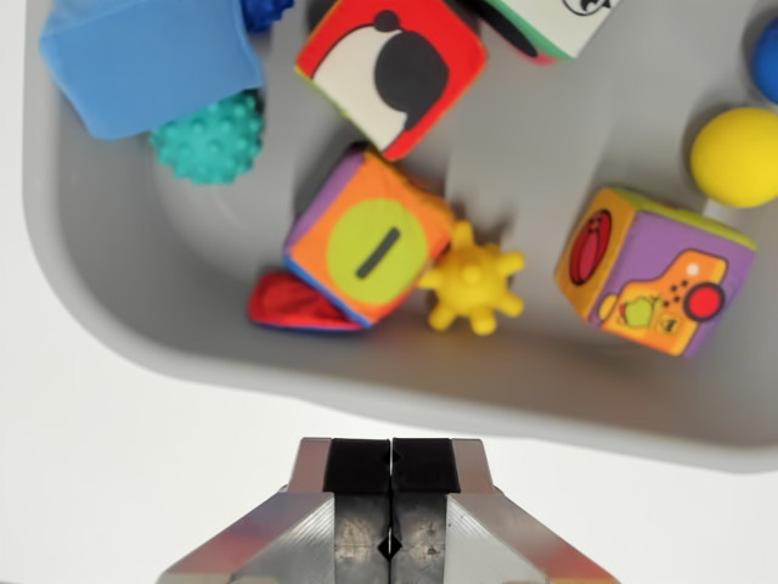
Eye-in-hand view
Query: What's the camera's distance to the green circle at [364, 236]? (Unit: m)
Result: About 0.37 meters
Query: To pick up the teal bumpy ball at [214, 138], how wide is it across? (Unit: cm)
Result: About 6 centimeters
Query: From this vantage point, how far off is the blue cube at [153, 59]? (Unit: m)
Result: About 0.31 meters
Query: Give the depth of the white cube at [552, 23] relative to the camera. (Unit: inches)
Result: About 13 inches
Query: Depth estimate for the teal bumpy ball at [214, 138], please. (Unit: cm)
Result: About 36 centimeters
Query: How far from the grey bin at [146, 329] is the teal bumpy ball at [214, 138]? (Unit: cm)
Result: About 12 centimeters
